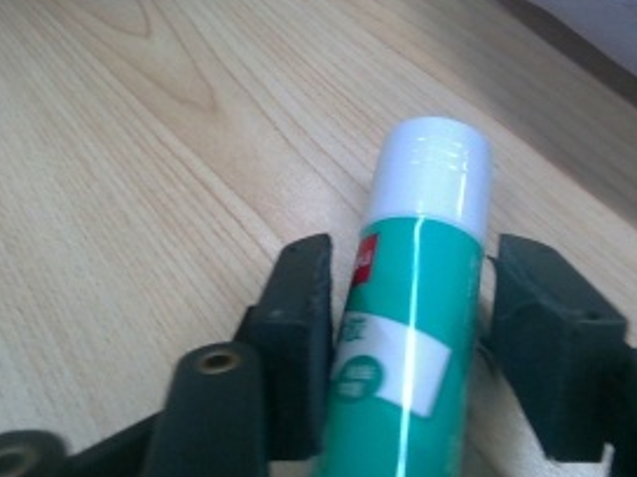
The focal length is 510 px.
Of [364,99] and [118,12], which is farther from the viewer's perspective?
[118,12]

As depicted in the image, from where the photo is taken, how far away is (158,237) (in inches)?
4.94

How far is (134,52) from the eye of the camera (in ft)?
0.521

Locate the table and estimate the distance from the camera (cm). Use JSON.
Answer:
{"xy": [52, 143], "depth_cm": 14.3}

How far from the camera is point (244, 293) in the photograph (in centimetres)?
11.7

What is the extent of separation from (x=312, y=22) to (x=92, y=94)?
0.068 meters

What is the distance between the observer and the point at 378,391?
74 mm

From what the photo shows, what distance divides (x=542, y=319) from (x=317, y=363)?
33mm

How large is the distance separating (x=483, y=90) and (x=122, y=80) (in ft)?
0.339

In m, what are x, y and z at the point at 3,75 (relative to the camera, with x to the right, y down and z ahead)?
(-0.090, -0.047, 0.157)

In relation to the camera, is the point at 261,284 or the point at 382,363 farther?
the point at 261,284

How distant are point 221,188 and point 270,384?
71 millimetres

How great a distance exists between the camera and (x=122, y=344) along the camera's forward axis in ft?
0.370

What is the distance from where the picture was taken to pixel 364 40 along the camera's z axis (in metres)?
0.155

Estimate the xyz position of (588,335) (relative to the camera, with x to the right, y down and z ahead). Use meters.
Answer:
(0.036, 0.013, 0.063)

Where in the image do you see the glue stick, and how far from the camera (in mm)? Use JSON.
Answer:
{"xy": [408, 295], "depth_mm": 81}

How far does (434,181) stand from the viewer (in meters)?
0.091

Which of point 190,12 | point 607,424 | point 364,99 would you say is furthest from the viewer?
point 190,12

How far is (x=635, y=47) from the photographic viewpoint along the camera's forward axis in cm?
11.3
